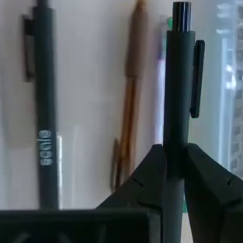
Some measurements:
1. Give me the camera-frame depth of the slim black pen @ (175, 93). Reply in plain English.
I'd estimate 3.8 inches.
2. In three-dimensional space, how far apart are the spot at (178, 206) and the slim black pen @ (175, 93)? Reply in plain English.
Roughly 1.8 inches.
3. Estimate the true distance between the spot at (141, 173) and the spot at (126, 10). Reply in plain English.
Straight line: 4.2 inches.
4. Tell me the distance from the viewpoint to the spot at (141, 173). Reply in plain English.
The depth is 3.0 inches.
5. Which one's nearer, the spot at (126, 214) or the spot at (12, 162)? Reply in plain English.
It looks like the spot at (126, 214) is nearer.
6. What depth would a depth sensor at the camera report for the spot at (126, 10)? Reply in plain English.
Roughly 5.7 inches.
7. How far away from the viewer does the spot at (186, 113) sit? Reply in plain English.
Roughly 3.9 inches.
